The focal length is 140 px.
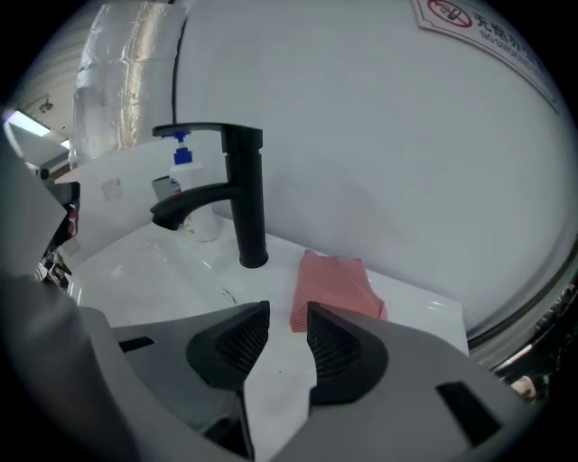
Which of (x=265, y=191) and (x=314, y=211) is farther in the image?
(x=265, y=191)

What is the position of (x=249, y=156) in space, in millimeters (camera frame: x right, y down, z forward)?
(-40, -77, 122)

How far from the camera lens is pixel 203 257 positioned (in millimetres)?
213

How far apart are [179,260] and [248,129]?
0.998 feet

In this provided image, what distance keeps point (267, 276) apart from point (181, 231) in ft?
0.81

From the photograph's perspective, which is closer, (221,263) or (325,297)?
(325,297)

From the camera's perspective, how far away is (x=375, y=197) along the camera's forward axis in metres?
0.16

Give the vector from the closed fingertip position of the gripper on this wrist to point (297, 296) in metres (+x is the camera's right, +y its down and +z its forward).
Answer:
(0.016, 0.018, 0.040)

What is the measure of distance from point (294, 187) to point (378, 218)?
137 millimetres

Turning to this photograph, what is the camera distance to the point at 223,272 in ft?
0.63

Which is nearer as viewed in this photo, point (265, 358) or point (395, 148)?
point (395, 148)

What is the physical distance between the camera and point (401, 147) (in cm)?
11.8

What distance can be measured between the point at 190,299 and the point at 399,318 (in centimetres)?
37.9

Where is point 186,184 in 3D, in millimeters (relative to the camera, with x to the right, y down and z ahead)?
(-163, -77, 177)

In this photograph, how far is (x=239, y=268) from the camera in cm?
19.8

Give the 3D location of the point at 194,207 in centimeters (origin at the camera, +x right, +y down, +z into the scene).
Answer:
(-8.3, -2.2, 10.4)

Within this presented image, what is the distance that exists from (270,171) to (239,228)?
0.409 ft

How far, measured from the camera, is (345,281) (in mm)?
163

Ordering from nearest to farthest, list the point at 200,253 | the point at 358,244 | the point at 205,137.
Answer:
1. the point at 358,244
2. the point at 200,253
3. the point at 205,137

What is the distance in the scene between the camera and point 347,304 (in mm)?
138

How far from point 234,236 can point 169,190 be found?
175 mm

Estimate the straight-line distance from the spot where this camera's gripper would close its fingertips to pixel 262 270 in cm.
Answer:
9.6

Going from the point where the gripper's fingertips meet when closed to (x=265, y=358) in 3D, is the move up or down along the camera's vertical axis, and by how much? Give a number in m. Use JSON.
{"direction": "down", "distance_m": 0.154}

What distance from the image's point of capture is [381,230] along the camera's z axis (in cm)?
17.3

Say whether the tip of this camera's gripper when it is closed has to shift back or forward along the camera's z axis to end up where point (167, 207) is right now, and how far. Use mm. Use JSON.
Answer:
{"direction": "back", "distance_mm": 19}

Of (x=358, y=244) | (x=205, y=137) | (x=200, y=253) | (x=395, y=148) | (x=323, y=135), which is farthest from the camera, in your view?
(x=205, y=137)

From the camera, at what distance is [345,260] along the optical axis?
0.19 m
